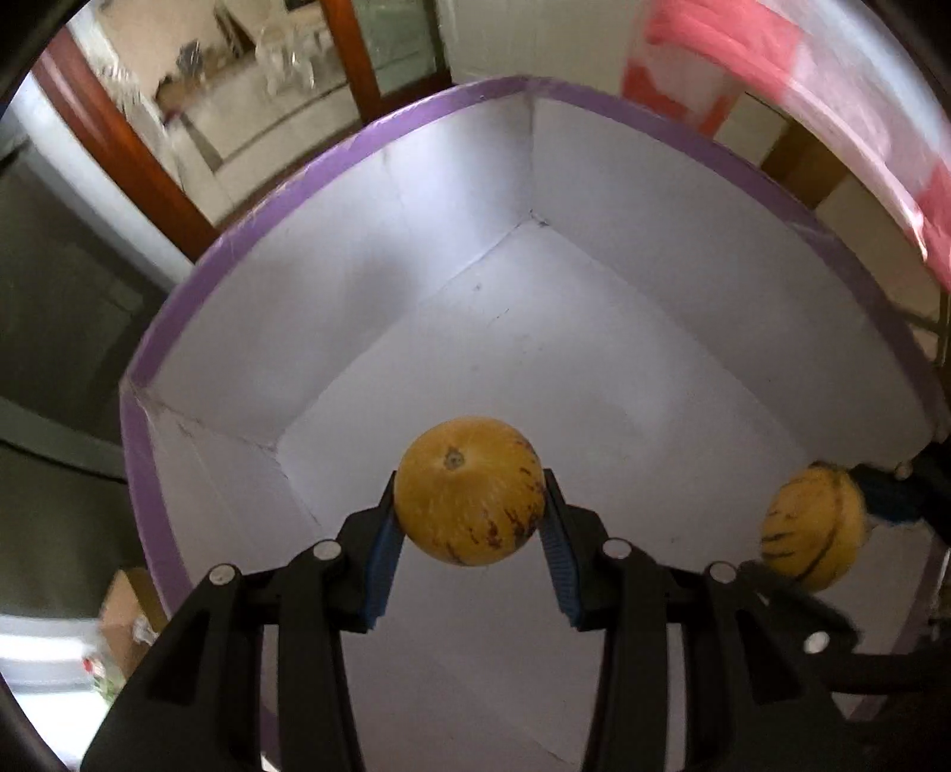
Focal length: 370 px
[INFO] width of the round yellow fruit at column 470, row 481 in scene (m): 0.037
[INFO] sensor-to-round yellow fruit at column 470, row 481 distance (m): 0.079
